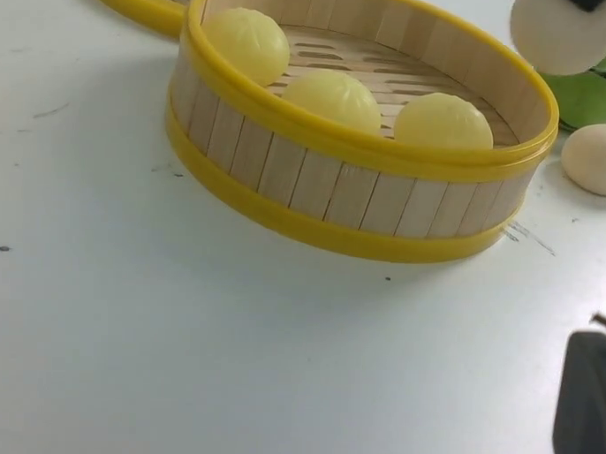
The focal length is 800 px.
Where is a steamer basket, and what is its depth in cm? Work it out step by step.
Position in the image: (374, 198)
Edges: (176, 63), (532, 174)
Size in the image = √((532 - 176)² + (174 - 63)²) = 373 px
Actual size ≈ 19.8 cm
Depth = focal length × actual size / size in the image = 800 × 19.8 / 373 = 42.5 cm
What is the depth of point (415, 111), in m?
0.430
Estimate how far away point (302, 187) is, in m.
0.389
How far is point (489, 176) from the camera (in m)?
0.398
